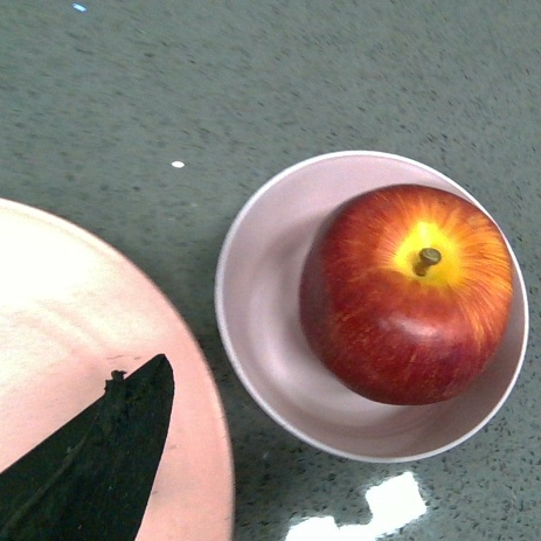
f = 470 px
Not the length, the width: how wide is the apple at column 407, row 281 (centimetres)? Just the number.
7.1

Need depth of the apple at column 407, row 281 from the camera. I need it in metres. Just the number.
0.146

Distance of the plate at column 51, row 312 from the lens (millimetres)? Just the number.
180

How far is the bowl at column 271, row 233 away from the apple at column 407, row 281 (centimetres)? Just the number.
6.8

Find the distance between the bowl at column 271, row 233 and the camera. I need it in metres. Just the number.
0.192

